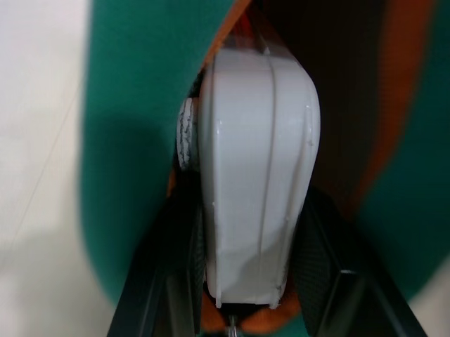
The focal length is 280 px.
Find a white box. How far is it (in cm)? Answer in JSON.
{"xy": [257, 176], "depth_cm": 6.5}
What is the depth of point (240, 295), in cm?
8.3
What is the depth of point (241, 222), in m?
0.071
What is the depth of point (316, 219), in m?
0.066
